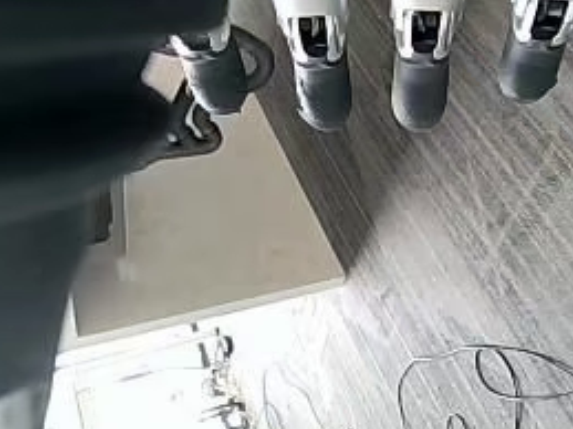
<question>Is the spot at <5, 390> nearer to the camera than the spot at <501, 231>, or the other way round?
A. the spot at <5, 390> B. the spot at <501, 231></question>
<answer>A. the spot at <5, 390></answer>
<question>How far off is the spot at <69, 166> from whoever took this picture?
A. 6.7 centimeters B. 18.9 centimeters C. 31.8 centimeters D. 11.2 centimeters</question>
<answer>A. 6.7 centimeters</answer>
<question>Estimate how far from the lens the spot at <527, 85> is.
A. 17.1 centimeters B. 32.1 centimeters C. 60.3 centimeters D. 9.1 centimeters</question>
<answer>A. 17.1 centimeters</answer>
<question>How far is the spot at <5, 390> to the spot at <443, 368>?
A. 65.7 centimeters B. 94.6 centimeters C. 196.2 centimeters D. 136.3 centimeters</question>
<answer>D. 136.3 centimeters</answer>
